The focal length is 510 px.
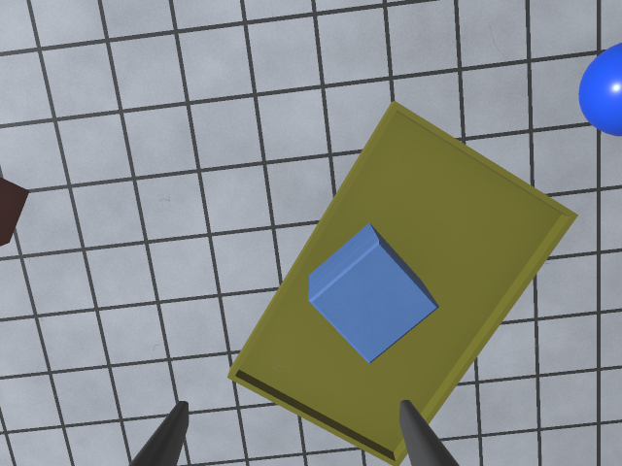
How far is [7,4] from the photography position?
24.7cm

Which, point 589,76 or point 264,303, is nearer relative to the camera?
point 589,76

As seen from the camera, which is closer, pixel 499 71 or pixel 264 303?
pixel 499 71

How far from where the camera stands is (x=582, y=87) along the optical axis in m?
0.236

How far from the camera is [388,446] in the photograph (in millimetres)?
294

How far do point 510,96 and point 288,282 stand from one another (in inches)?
5.73

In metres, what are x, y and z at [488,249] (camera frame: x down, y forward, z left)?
(0.009, 0.269, -0.093)

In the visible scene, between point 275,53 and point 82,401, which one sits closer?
point 275,53

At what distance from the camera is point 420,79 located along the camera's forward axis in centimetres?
25.4

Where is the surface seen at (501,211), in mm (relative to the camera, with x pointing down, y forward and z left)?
(-11, 265, -99)

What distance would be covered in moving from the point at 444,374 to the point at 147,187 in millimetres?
190

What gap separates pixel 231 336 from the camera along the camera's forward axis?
0.283m

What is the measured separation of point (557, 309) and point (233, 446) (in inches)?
7.80

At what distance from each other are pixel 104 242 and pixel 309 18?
156mm

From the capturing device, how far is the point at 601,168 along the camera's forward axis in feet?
0.862

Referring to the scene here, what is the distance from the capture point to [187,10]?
24.7 cm

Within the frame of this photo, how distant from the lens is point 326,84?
25.4cm
